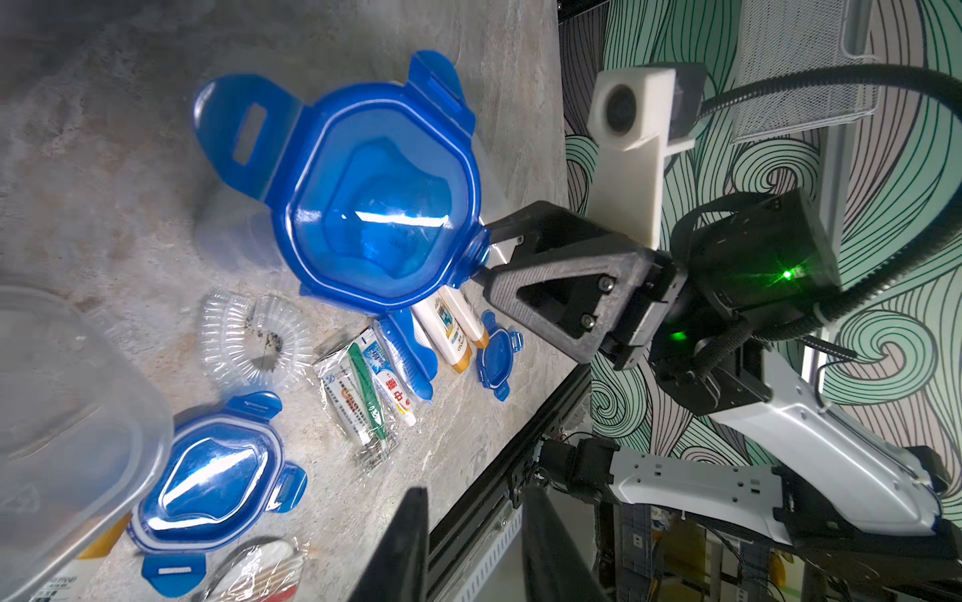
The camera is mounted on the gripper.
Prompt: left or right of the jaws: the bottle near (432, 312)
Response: Left

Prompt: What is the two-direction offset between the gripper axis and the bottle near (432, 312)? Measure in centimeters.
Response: Left: 4.4 cm and down: 8.1 cm

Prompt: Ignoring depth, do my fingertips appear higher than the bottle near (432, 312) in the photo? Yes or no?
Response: No

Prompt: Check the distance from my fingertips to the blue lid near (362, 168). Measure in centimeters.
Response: 11.3 cm

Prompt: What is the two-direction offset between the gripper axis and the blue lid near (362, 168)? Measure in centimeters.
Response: Left: 4.2 cm and up: 7.4 cm

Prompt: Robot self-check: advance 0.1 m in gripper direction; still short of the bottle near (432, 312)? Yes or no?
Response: Yes

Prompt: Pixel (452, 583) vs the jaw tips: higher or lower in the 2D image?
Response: Lower

